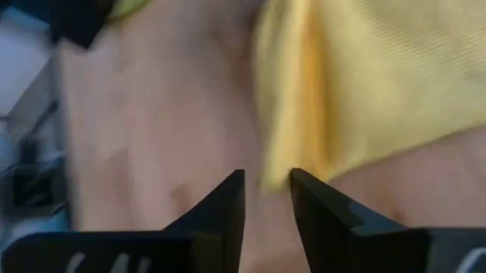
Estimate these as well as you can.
Where's the yellow towel at [370, 67] relative to the claw, left or right?
Answer:
Right.
What's the approach-axis offset to the yellow towel at [370, 67] from the fingertips?
Answer:
0.7 in.
